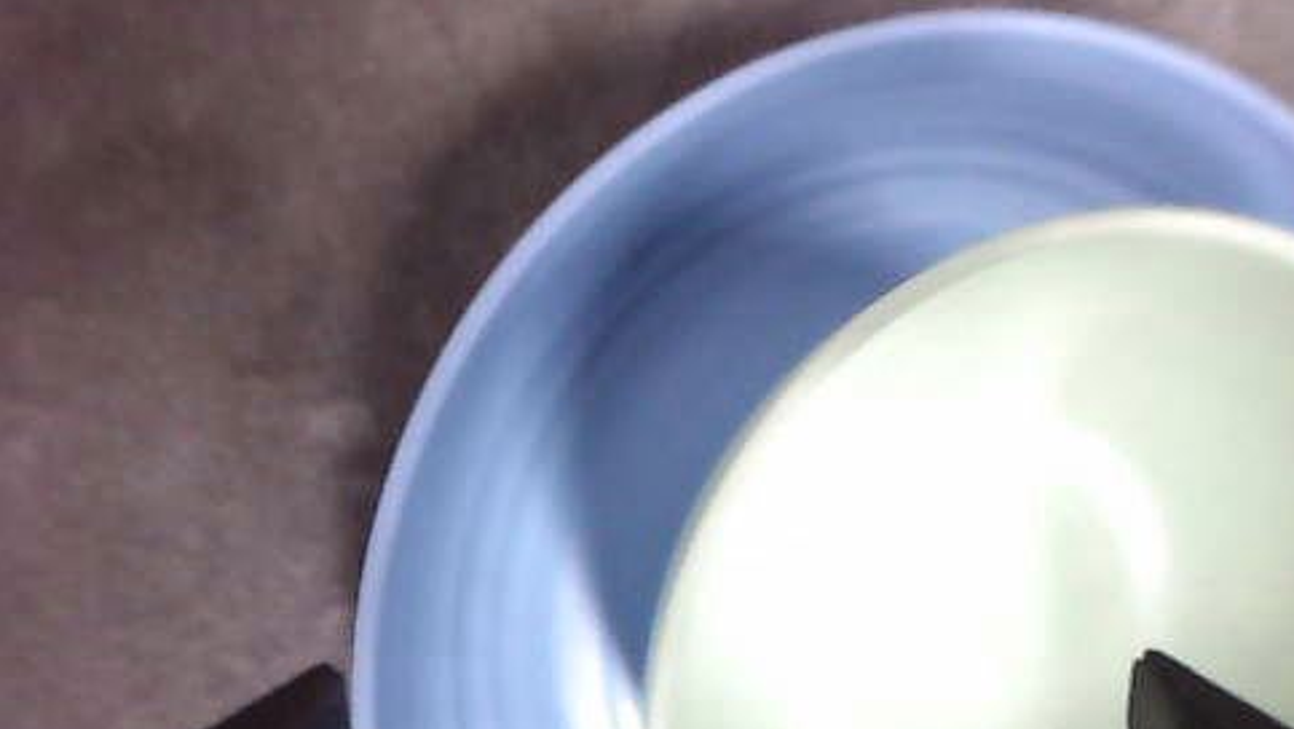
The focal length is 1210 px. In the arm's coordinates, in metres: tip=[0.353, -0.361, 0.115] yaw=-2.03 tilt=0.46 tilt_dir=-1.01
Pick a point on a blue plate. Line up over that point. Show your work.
Blue plate: pixel (869, 151)
Where the gripper would land: (691, 645)
Offset right in the picture ≈ 0.038 m
Offset up in the picture ≈ 0.072 m
Picture right, in the arm's axes = (cos(yaw), sin(yaw)) = (cos(-2.03), sin(-2.03)) = (-0.443, -0.896)
Picture up, in the arm's axes = (-sin(yaw), cos(yaw)) = (0.896, -0.443)
Move = offset right × picture right + offset up × picture up = 0.038 × (-0.443, -0.896) + 0.072 × (0.896, -0.443) = (0.048, -0.066) m
New position = tip + move = (0.353, -0.361) + (0.048, -0.066) = (0.401, -0.427) m
Distance to move = √(0.048² + (-0.066)²) = 0.082 m
Already lined up (within 0.02 m)? 0.082 ≥ 0.02, so no
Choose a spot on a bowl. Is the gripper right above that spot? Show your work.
Bowl: pixel (1113, 438)
Where the gripper would land: (691, 645)
Offset right in the picture ≈ 0.084 m
Offset up in the picture ≈ 0.026 m
Picture right, in the arm's axes = (cos(yaw), sin(yaw)) = (cos(-2.03), sin(-2.03)) = (-0.443, -0.896)
Picture up, in the arm's axes = (-sin(yaw), cos(yaw)) = (0.896, -0.443)
Move = offset right × picture right + offset up × picture up = 0.084 × (-0.443, -0.896) + 0.026 × (0.896, -0.443) = (-0.014, -0.087) m
New position = tip + move = (0.353, -0.361) + (-0.014, -0.087) = (0.339, -0.448) m
Distance to move = √((-0.014)² + (-0.087)²) = 0.088 m
Lined up (within 0.02 m)? 0.088 ≥ 0.02, so no
